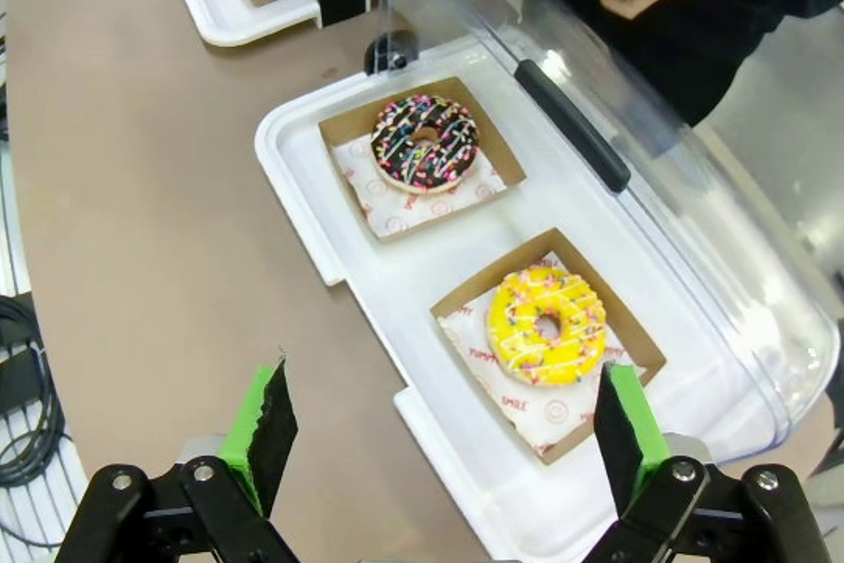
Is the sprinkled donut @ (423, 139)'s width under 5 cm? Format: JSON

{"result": false}

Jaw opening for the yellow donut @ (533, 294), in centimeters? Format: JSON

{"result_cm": 9.0}

